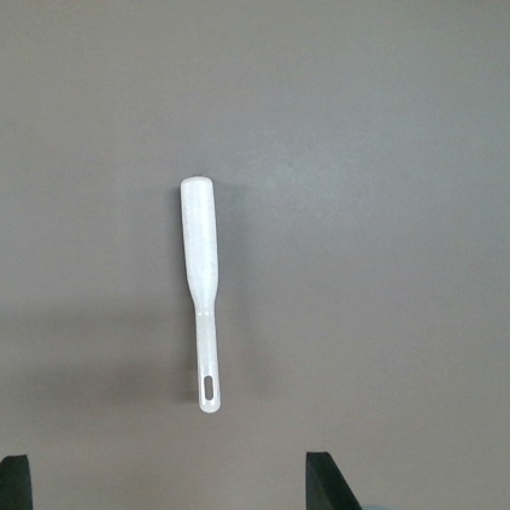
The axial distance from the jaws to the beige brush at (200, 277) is 40.6 cm.
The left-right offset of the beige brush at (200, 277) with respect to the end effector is 1.6 cm to the right.
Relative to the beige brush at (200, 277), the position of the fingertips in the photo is lower.
